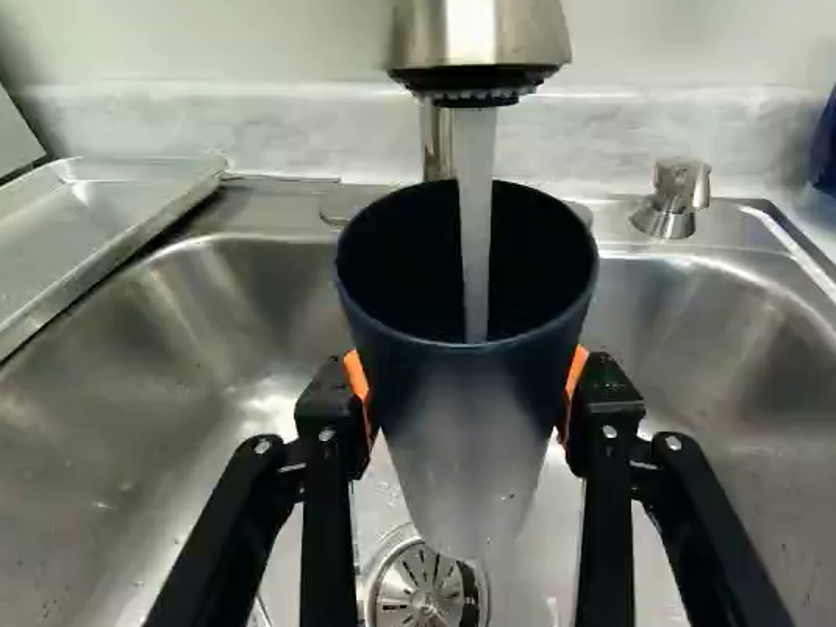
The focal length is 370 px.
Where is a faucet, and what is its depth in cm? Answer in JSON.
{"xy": [680, 179], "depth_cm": 29.8}
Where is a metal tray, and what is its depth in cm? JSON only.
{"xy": [52, 232], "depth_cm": 42.9}
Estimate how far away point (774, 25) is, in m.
0.328
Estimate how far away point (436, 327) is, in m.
0.151
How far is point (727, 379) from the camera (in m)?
0.315
